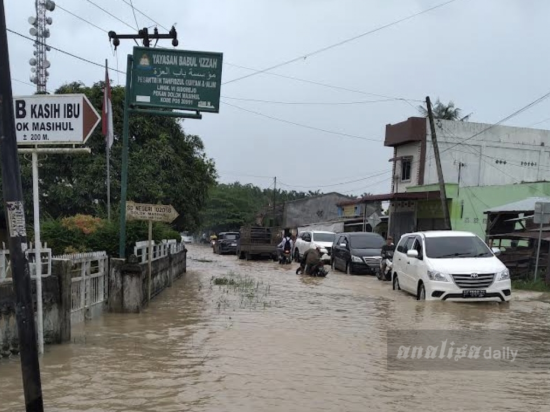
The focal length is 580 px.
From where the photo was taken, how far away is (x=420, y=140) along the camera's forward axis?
3426 cm

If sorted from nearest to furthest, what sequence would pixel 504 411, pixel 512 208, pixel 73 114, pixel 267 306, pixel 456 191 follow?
pixel 504 411
pixel 73 114
pixel 267 306
pixel 512 208
pixel 456 191

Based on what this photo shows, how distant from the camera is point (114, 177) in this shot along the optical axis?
2551cm

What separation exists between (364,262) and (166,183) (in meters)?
10.1

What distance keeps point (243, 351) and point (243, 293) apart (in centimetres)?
685

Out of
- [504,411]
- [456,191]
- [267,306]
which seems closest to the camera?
[504,411]

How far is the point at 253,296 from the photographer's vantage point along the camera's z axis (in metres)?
13.9

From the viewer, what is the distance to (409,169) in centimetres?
3564

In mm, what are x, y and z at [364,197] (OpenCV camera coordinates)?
(5423, -532, 35195)

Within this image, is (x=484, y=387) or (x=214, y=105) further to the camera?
(x=214, y=105)

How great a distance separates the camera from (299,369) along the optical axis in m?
6.73

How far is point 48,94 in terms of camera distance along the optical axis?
667cm

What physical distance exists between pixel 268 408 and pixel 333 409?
1.99 ft

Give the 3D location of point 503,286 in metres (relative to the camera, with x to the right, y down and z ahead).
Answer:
(4.72, 1.66, 11.94)

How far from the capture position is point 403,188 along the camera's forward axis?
36261mm

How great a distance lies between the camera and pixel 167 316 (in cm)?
1070

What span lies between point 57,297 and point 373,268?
14.8m

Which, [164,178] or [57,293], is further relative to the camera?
[164,178]

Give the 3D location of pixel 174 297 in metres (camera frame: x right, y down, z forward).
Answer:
(-2.39, 2.18, 13.72)

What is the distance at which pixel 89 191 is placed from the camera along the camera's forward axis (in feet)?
82.2

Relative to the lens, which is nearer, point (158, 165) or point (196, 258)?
point (158, 165)

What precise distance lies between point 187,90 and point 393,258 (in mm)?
7062

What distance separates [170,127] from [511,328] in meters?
21.1
